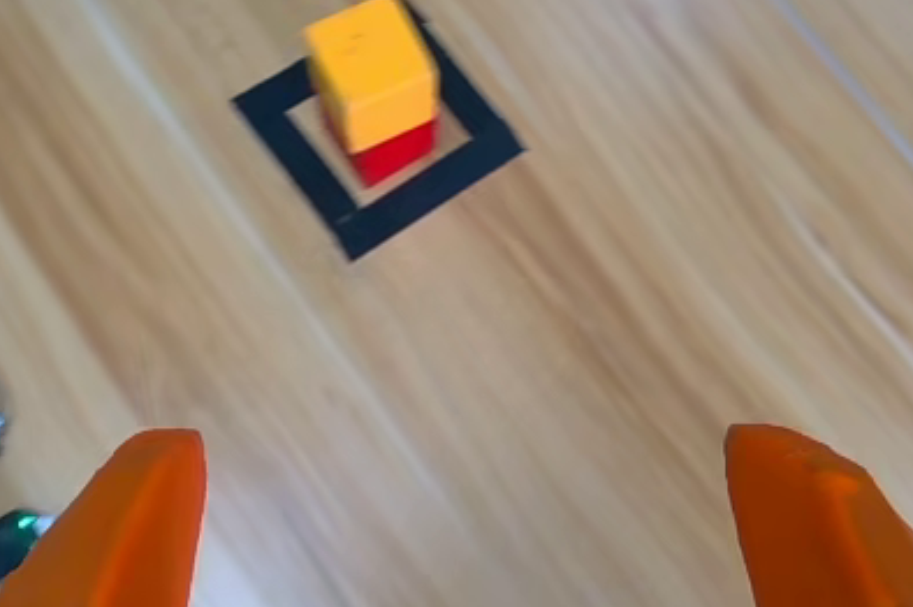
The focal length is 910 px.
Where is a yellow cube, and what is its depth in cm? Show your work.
Pixel: (371, 63)
Endpoints: (346, 12), (400, 135)
Apparent size = √((400 - 346)² + (135 - 12)²) = 134 px
Actual size ≈ 5.2 cm
Depth = focal length × actual size / apparent size = 910 × 5.2 / 134 = 35.3 cm
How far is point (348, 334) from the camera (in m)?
0.418
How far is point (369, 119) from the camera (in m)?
0.366
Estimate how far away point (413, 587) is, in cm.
39.8
